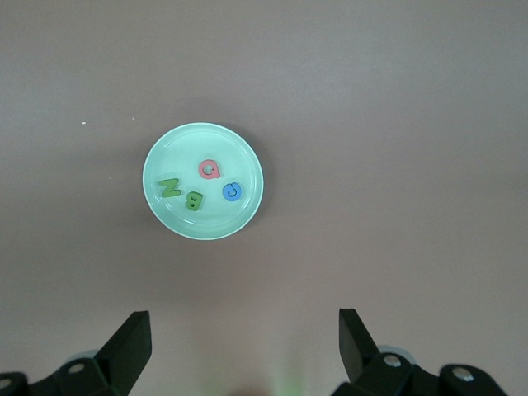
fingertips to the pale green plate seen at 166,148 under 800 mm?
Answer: Yep.
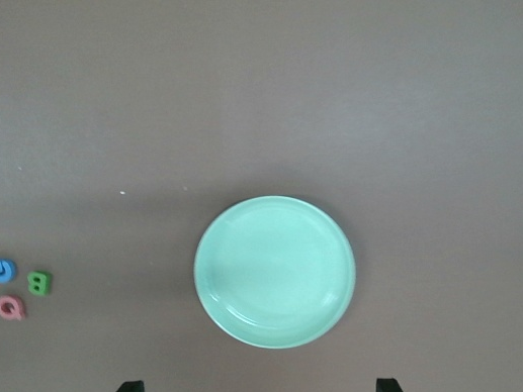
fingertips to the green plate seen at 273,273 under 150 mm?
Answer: Nope.
